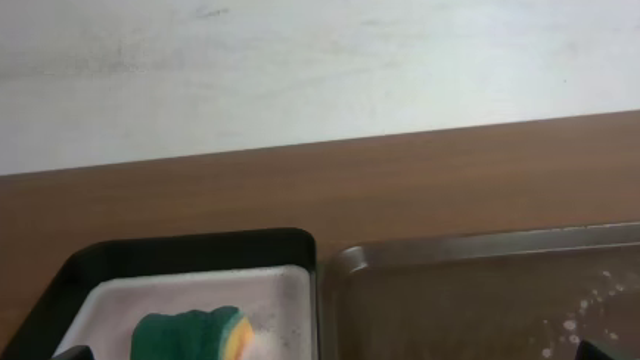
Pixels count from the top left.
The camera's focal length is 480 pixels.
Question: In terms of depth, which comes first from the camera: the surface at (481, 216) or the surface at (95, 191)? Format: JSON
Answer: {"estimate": "surface at (481, 216)"}

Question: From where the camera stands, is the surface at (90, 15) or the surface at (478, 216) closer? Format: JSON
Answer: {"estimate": "surface at (478, 216)"}

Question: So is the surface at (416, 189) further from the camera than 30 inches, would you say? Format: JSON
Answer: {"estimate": false}

